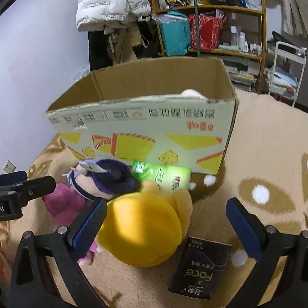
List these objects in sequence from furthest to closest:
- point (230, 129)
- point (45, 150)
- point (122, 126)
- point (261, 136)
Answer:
1. point (45, 150)
2. point (261, 136)
3. point (122, 126)
4. point (230, 129)

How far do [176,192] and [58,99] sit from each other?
223mm

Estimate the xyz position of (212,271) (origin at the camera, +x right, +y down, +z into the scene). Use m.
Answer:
(0.052, 0.110, 0.096)

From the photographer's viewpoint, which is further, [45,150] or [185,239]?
[45,150]

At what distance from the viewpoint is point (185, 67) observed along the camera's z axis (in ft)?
0.672

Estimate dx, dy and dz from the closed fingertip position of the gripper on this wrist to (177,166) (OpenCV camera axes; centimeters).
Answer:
(1.5, -2.4, 4.3)

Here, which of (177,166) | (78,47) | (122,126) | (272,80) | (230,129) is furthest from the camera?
(78,47)

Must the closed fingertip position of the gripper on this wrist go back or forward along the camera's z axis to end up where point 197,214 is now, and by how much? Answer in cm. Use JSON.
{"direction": "forward", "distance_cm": 2.7}

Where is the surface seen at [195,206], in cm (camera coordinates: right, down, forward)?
(4.9, 6.3, 16.1)

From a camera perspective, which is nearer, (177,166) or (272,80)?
(177,166)

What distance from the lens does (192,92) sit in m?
0.173

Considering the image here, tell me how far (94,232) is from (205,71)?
253mm

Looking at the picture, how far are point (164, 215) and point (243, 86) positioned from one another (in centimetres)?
104.2

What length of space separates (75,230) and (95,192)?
81 millimetres

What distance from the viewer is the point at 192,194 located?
17.3 cm

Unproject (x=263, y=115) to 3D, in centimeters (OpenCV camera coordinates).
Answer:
(22.9, -8.4, 23.8)

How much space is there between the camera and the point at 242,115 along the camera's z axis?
24.7cm

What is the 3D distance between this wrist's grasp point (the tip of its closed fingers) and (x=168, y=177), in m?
0.036

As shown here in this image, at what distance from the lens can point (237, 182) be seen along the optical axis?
0.543 ft

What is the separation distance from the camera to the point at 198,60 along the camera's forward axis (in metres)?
0.189

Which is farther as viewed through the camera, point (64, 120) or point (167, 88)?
point (167, 88)

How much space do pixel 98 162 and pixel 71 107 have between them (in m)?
0.078

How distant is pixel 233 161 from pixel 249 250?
151mm

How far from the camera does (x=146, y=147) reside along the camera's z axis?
0.167m

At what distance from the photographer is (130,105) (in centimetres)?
12.3

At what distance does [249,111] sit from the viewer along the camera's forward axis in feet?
0.831

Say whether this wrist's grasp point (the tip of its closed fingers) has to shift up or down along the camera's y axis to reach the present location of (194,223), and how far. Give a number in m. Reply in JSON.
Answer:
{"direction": "down", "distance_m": 0.040}
